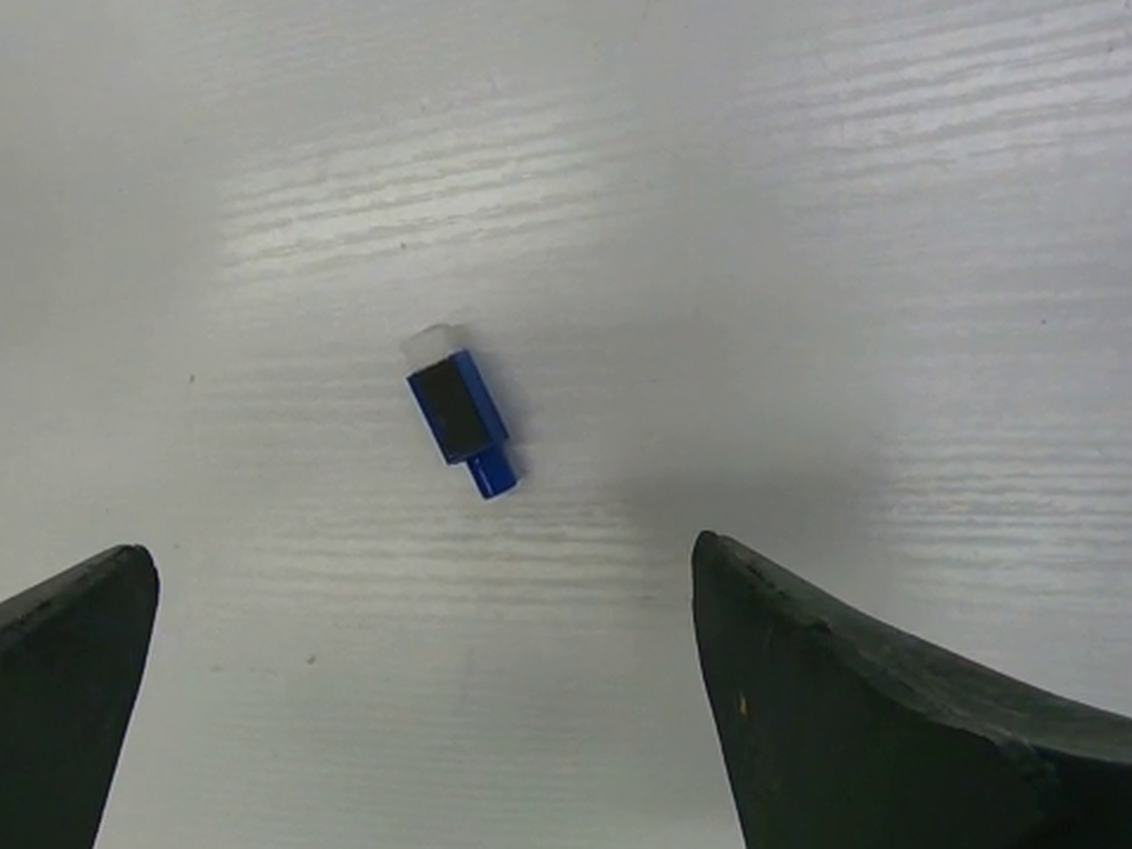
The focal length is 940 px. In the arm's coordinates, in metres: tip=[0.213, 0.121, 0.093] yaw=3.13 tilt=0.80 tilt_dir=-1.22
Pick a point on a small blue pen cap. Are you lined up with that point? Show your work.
Small blue pen cap: pixel (456, 402)
Spot straight below the gripper: (536, 485)
Gap right in the image ≈ -0.015 m
Gap up in the image ≈ 0.021 m
Image right, in the arm's axes = (cos(yaw), sin(yaw)) = (cos(3.13), sin(3.13)) = (-1.000, 0.012)
Image up, in the arm's axes = (-sin(yaw), cos(yaw)) = (-0.012, -1.000)
Move = gap right × image right + gap up × image up = -0.015 × (-1.000, 0.012) + 0.021 × (-0.012, -1.000) = (0.015, -0.021) m
Goal = tip + move = (0.213, 0.121) + (0.015, -0.021) = (0.228, 0.100) m
Length of the move = √(0.015² + (-0.021)²) = 0.026 m
Lined up (within 0.02 m)? 0.026 ≥ 0.02, so no
